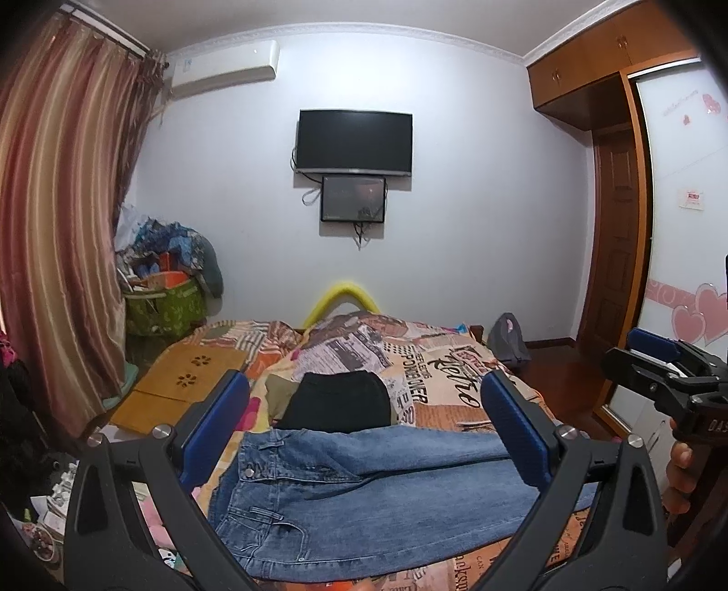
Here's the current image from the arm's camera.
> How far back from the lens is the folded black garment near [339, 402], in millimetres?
roughly 615 millimetres
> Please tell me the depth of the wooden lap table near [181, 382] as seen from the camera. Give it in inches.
roughly 28.5 inches
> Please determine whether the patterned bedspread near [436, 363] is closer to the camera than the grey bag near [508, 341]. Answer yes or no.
yes
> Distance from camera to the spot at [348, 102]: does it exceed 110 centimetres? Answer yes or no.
yes
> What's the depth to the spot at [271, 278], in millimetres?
roughly 1810 millimetres
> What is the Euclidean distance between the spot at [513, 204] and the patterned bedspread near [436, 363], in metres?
roughly 1.561 metres
